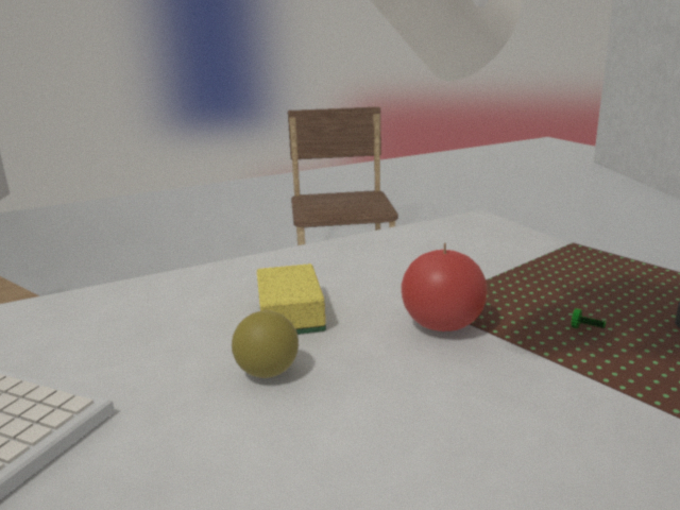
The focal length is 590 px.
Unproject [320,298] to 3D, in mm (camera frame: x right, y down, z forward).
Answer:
(-19, 41, 572)

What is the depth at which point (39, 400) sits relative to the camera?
1.524ft

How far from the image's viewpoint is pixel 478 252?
769 mm

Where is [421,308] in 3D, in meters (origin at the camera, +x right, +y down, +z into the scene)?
(0.075, 0.049, 0.544)

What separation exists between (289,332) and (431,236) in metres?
0.389

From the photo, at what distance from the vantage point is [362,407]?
18.36 inches

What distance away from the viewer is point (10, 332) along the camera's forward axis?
60.9 cm

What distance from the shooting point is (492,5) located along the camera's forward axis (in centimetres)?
34.1

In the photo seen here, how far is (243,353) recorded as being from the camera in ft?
1.590

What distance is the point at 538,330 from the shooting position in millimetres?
567

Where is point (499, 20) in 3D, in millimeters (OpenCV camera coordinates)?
(94, -137, 346)

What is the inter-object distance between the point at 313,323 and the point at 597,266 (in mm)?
366

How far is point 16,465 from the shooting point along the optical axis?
399mm

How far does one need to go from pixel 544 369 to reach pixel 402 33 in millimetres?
309

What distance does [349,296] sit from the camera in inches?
25.85
